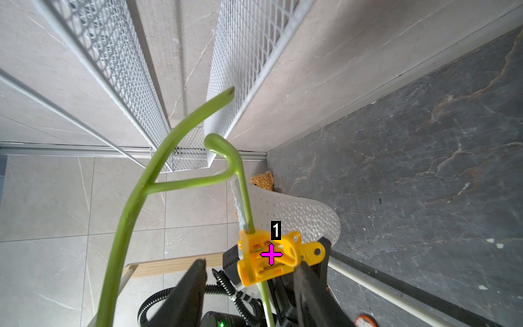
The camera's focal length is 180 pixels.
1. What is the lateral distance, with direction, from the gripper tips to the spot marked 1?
It comes to 13 millimeters right.
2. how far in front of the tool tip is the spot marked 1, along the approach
About 24 millimeters along the axis.
